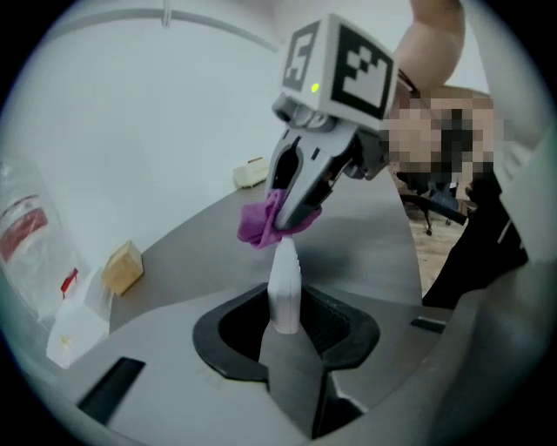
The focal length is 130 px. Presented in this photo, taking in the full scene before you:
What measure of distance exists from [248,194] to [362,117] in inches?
22.61

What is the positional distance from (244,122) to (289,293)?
1.01 m

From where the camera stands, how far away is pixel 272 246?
0.23 metres

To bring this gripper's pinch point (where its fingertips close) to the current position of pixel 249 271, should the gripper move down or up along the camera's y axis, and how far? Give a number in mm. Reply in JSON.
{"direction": "down", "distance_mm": 28}

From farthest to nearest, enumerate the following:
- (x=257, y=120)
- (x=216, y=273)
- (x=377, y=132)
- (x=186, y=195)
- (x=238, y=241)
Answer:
(x=257, y=120)
(x=186, y=195)
(x=238, y=241)
(x=216, y=273)
(x=377, y=132)

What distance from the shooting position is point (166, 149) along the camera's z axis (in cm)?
43.9

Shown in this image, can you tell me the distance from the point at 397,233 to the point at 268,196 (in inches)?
8.19

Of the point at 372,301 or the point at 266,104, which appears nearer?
the point at 372,301

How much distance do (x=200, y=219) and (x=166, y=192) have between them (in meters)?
0.22

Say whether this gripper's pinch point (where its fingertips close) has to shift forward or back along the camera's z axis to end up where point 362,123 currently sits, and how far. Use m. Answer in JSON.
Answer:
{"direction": "back", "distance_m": 0.045}

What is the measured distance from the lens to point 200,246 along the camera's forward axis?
311 millimetres

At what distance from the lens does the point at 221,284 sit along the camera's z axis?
0.19 metres

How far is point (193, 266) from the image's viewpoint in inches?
9.54

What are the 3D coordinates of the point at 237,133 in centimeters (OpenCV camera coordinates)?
(-27.9, -55.2, 72.3)

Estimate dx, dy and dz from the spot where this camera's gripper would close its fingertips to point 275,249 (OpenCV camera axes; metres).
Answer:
(-0.018, -0.003, 0.115)

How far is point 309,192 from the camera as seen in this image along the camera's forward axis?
111 millimetres

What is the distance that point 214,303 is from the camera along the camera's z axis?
0.16m

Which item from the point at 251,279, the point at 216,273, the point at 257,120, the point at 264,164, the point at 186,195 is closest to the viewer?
the point at 251,279

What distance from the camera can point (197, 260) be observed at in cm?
25.9

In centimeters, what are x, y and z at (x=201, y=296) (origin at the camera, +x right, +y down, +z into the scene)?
(-12.6, 12.1, 17.3)

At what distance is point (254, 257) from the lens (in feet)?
0.73

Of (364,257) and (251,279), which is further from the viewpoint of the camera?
(251,279)

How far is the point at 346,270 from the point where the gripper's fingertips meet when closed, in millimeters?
88

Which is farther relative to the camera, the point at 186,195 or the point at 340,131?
the point at 186,195

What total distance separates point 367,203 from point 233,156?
760 millimetres

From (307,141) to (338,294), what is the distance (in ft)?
0.53

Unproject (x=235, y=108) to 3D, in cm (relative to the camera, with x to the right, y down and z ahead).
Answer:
(-29.7, -72.8, 67.4)
